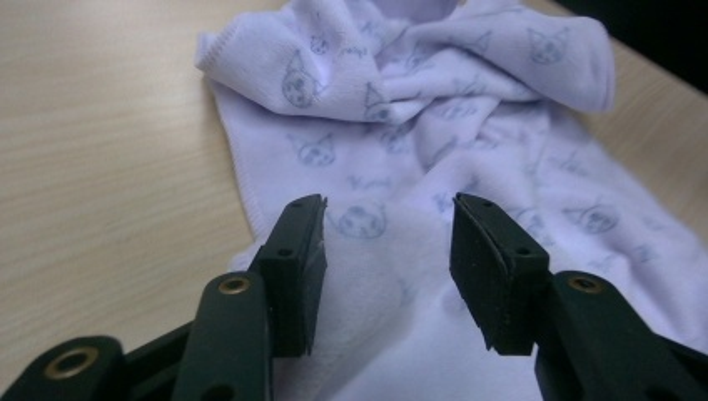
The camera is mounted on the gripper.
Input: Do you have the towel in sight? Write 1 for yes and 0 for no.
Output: 1
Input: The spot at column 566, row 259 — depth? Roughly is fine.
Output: ~20 centimeters
